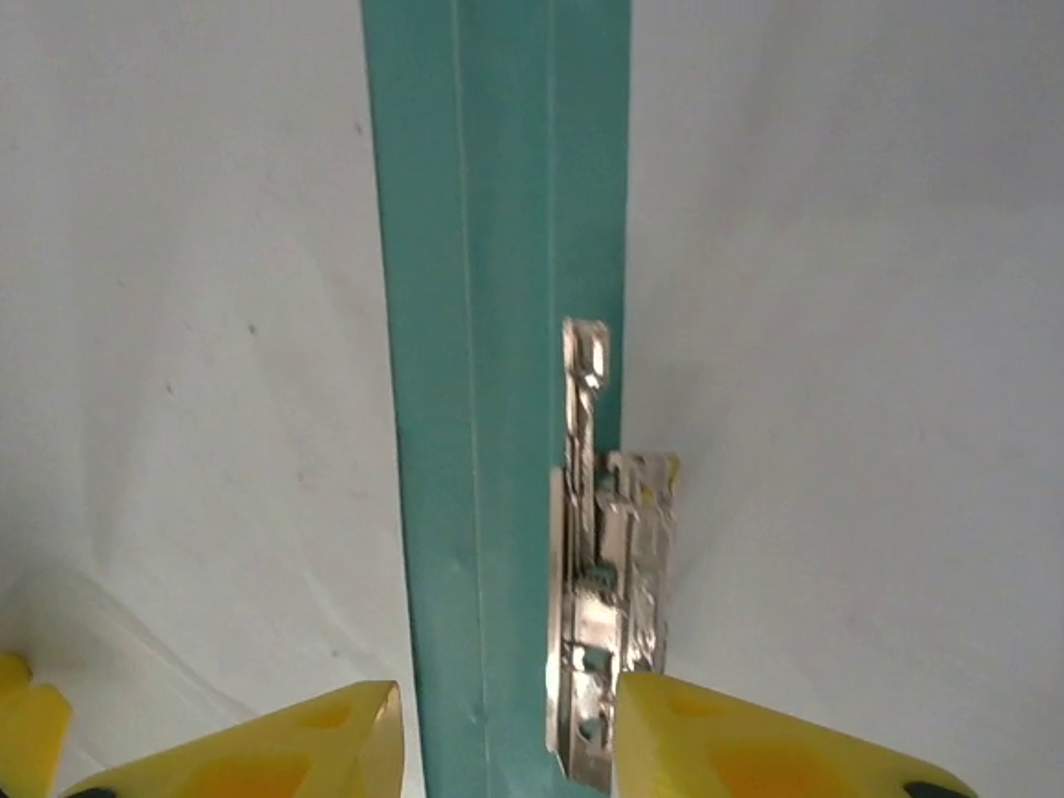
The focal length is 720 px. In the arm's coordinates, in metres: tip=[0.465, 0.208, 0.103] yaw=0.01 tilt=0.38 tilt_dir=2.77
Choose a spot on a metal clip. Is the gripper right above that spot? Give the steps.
Metal clip: at (614, 497)
Spot straight below the gripper: (626, 492)
Offset right in the picture ≈ -0.003 m
Offset up in the picture ≈ -0.001 m
Picture right, in the arm's axes = (cos(yaw), sin(yaw)) = (cos(0.01), sin(0.01)) = (1.000, 0.010)
Picture up, in the arm's axes = (-sin(yaw), cos(yaw)) = (-0.010, 1.000)
Move = offset right × picture right + offset up × picture up = -0.003 × (1.000, 0.010) + (-0.001) × (-0.010, 1.000) = (-0.003, -0.001) m
Target = tip + move = (0.465, 0.208) + (-0.003, -0.001) = (0.462, 0.207) m
Distance to move = √((-0.003)² + (-0.001)²) = 0.003 m
Lined up (within 0.02 m)? 0.003 < 0.02, so yes
